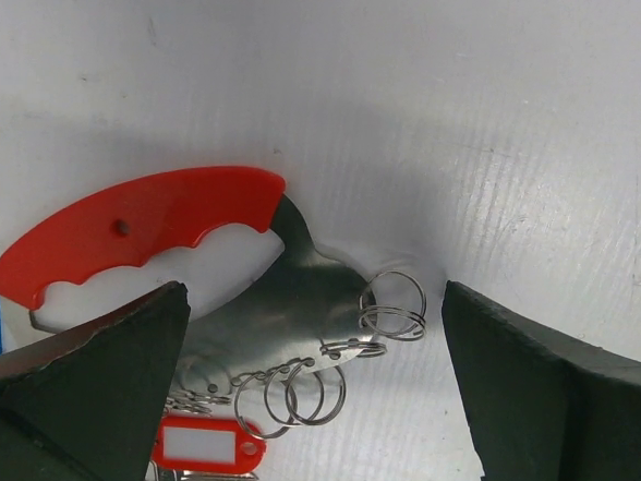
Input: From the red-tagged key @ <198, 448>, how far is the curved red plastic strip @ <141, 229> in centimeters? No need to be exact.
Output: The distance of the red-tagged key @ <198, 448> from the curved red plastic strip @ <141, 229> is about 10 cm.
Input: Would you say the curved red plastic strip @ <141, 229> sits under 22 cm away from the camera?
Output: Yes
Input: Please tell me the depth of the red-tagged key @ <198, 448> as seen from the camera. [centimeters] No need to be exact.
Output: The red-tagged key @ <198, 448> is at a depth of 18 cm.
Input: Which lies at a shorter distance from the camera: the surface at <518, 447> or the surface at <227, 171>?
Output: Comparing how far the surface at <518, 447> and the surface at <227, 171> are from the camera, the nearer is the surface at <518, 447>.
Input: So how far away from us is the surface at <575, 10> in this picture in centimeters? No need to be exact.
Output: The camera sees the surface at <575, 10> at a depth of 13 cm.
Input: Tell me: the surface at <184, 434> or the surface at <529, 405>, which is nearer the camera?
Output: In the comparison between the surface at <184, 434> and the surface at <529, 405>, the closer to the camera is the surface at <529, 405>.
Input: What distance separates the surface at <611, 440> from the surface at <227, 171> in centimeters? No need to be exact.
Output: Measured point to point, the surface at <611, 440> and the surface at <227, 171> are 12 cm apart.
